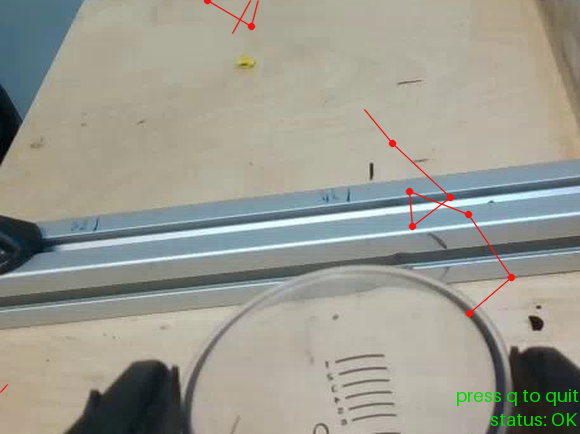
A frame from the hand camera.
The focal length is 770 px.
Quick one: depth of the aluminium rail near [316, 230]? Approx. 28.0 centimeters.
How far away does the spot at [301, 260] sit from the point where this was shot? Approx. 28.2 centimeters.
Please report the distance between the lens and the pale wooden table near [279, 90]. Approx. 40.1 centimeters.
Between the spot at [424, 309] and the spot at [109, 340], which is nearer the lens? The spot at [424, 309].
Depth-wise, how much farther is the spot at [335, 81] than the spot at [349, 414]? Approx. 24.9 centimeters.
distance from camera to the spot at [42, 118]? Approx. 42.0 centimeters.
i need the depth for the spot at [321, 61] Approx. 41.4 centimeters.
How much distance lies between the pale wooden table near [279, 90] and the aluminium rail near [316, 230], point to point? Approx. 14.0 centimeters.
